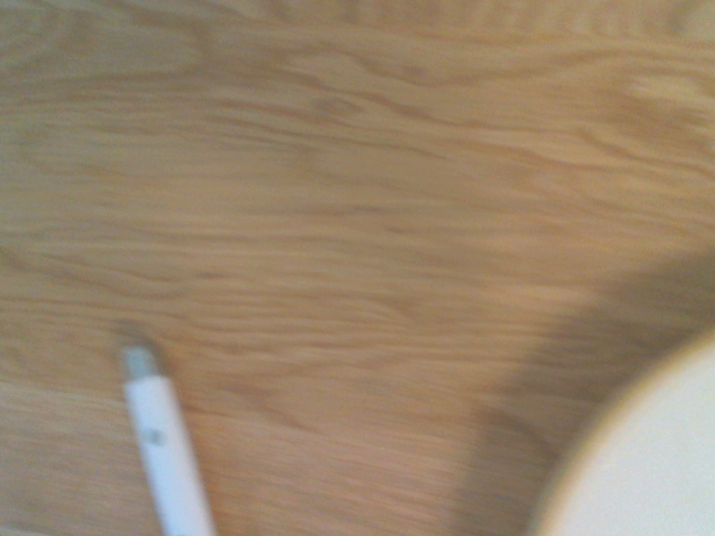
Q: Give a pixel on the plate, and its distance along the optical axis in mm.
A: (652, 480), 204 millimeters
